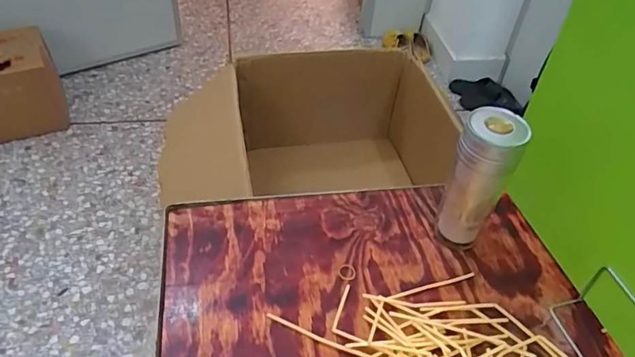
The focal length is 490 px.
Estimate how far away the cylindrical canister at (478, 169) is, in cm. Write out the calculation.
Endpoints: (509, 110), (442, 243)
Real size ≈ 17.8 cm
Size in pixels = sqrt((509 - 442)^2 + (243 - 110)^2) = 149 px
Depth = focal length * real size / size in pixels = 490 * 17.8 / 149 = 58.5 cm
